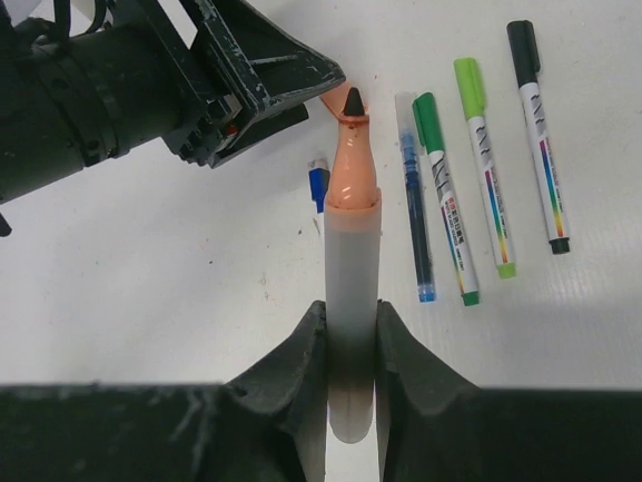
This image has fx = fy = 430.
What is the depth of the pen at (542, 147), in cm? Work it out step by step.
Physical size ~ 13.8 cm
Opposite edges: (518, 21), (563, 253)
Size in the image = sqrt((563 - 518)**2 + (253 - 21)**2) = 236 px
Distance from the camera = focal length * physical size / size in the image = 430 * 13.8 / 236 = 25.1 cm
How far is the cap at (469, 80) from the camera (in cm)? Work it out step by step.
Physical size ~ 3.7 cm
Opposite edges: (464, 58), (477, 115)
Size in the image = sqrt((477 - 464)**2 + (115 - 58)**2) = 58 px
Distance from the camera = focal length * physical size / size in the image = 430 * 3.7 / 58 = 27.4 cm
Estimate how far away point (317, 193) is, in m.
0.32
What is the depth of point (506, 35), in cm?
26.5
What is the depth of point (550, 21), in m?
0.25
